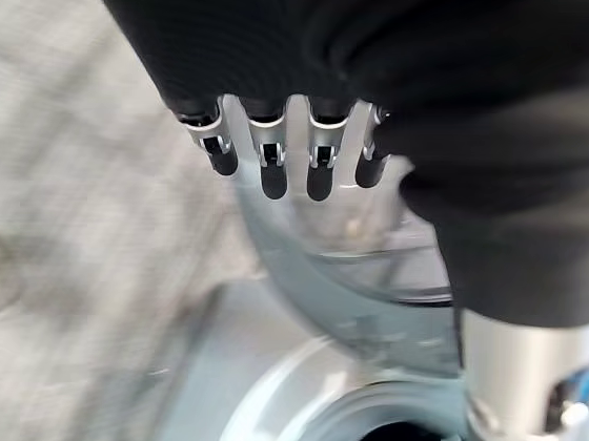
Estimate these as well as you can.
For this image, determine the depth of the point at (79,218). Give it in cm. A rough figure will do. 45 cm
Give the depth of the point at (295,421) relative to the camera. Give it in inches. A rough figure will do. 15 in
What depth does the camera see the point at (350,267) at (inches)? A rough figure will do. 14 in
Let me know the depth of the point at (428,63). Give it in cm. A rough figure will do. 6 cm
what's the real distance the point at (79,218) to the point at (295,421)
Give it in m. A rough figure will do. 0.39 m
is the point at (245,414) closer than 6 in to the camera no
